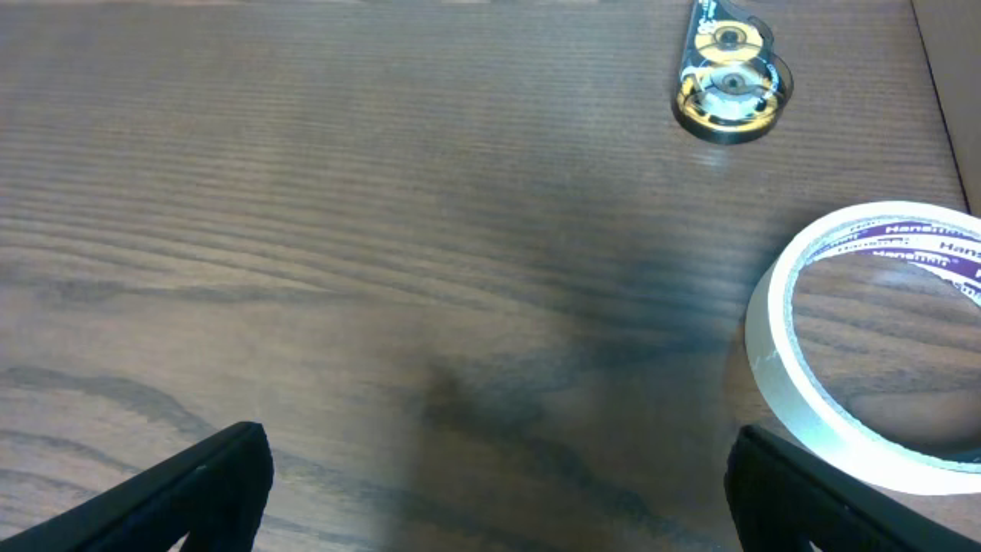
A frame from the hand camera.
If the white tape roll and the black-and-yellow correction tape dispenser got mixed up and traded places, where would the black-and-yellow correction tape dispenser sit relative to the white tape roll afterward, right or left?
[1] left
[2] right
2
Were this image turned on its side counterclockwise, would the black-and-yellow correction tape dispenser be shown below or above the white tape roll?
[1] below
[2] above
1
